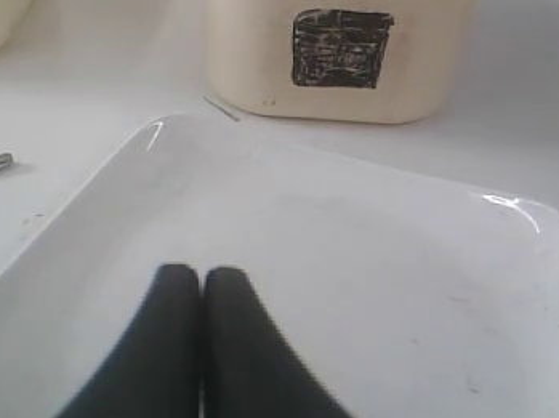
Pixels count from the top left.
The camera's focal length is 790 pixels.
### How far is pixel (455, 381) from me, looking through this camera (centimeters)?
35.0

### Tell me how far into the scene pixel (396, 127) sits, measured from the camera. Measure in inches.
20.0

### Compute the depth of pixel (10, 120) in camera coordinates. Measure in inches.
19.3

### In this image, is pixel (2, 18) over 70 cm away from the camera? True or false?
False.

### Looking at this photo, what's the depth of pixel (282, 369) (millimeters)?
90

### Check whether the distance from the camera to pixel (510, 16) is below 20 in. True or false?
False.

